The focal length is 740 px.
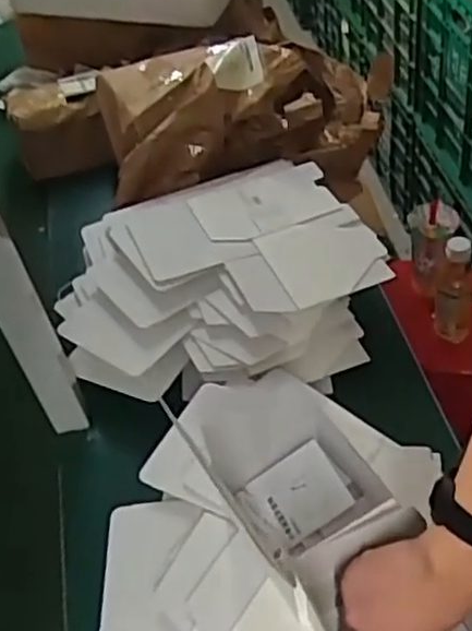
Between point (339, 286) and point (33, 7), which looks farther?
point (33, 7)

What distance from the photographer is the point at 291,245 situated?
945mm

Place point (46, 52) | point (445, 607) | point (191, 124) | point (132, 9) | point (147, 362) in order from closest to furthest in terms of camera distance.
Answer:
point (445, 607)
point (147, 362)
point (191, 124)
point (132, 9)
point (46, 52)

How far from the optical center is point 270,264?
922 mm

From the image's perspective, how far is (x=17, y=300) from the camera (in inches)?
30.68

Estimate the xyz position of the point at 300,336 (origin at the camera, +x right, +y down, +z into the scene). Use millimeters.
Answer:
(77, 25, 871)

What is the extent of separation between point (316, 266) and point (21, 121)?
612mm

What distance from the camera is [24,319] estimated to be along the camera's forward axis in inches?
31.30

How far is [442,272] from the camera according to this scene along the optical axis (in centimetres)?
128.1

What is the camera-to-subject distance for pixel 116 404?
89.3 centimetres

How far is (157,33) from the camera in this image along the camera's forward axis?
1.386m

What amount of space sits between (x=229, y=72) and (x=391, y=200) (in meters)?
1.285

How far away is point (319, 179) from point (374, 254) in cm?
17.4

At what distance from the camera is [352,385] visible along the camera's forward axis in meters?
0.881

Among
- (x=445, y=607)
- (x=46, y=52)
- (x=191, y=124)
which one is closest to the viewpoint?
(x=445, y=607)

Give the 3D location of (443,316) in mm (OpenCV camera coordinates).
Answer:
(382, 1, 1338)

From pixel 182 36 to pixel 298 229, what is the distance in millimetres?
603

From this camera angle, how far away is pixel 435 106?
177.7 centimetres

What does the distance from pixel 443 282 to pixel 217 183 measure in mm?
467

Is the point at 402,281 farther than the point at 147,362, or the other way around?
the point at 402,281

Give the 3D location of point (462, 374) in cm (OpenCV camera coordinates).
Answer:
(39.9, 10.4, 127.2)

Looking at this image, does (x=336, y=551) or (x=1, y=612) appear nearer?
(x=336, y=551)

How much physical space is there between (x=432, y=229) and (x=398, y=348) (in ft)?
1.356
